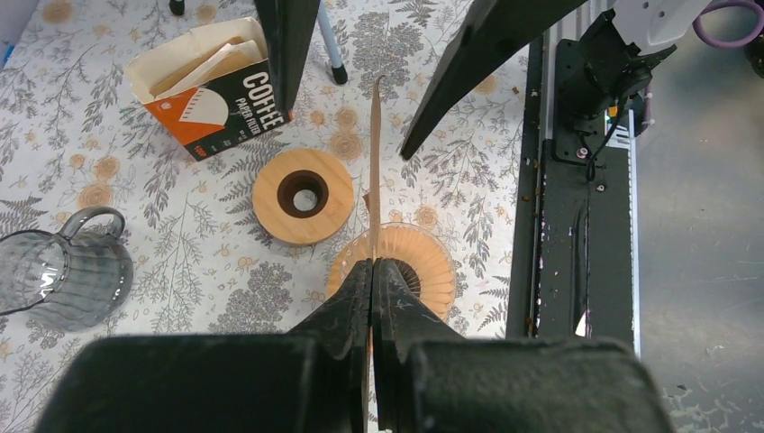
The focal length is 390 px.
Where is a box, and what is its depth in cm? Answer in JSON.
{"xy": [200, 78], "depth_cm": 40.5}
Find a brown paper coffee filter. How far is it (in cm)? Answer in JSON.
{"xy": [396, 241], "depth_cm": 38.4}
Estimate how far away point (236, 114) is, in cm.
44.5
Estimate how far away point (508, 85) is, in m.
0.558
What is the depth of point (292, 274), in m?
0.463
